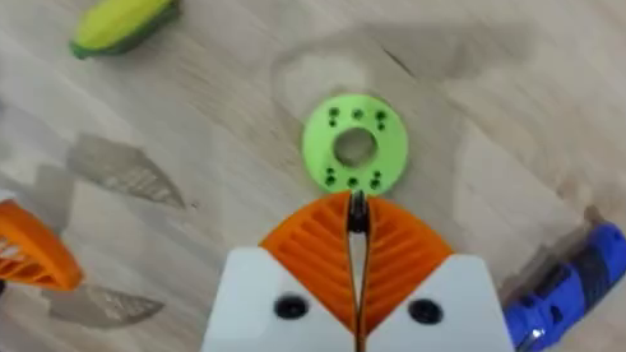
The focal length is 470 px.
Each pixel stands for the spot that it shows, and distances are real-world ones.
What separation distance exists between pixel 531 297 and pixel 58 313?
443mm

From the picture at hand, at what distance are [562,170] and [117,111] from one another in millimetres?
389

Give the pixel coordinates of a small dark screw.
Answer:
(358, 214)

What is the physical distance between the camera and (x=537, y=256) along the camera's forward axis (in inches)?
16.87

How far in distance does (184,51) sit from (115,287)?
0.763 feet

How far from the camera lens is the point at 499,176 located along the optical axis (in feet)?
1.330

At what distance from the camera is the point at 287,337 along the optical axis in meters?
0.106

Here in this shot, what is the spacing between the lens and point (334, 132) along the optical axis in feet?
1.247

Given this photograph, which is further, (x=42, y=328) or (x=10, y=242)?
(x=42, y=328)

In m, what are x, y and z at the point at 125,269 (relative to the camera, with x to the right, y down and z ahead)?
(-0.174, 0.088, 0.448)

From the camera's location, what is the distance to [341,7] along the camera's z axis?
1.209 feet

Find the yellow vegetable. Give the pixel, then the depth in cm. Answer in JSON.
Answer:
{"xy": [124, 18], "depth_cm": 34.8}

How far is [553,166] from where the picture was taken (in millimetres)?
401

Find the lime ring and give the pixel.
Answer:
(356, 146)

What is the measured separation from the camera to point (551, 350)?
0.463m

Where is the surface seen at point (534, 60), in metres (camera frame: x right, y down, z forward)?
(0.183, -0.096, 0.374)

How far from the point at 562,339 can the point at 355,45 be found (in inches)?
14.15

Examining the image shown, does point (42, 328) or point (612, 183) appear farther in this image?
point (42, 328)

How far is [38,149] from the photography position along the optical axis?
41.7cm
